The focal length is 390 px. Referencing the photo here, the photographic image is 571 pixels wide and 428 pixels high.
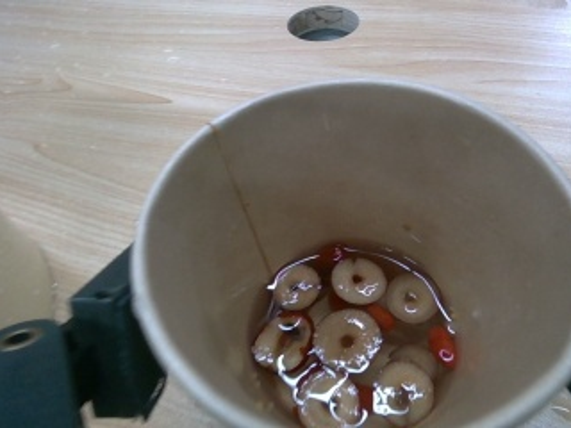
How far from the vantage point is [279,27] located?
0.268m

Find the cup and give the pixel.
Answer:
(368, 179)

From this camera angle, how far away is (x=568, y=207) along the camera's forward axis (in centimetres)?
6.6

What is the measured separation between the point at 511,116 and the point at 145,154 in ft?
0.617

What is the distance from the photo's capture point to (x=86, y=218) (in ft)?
0.599

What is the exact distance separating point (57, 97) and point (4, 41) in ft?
0.336

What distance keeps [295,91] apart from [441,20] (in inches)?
8.55

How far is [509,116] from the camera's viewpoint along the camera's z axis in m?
0.188

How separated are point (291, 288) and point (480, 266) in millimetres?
56

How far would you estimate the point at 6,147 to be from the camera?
0.730 feet

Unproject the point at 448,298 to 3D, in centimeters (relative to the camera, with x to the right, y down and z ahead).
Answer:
(4.8, 2.5, 11.1)

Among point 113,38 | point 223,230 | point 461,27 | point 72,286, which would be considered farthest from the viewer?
point 113,38

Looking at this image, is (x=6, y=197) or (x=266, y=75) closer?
(x=6, y=197)

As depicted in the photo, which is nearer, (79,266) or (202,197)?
(202,197)

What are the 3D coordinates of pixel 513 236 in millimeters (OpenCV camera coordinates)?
(50, 5, 81)

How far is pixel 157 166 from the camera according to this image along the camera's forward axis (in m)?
0.197

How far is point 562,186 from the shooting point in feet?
0.220

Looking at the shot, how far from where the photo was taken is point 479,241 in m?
0.091
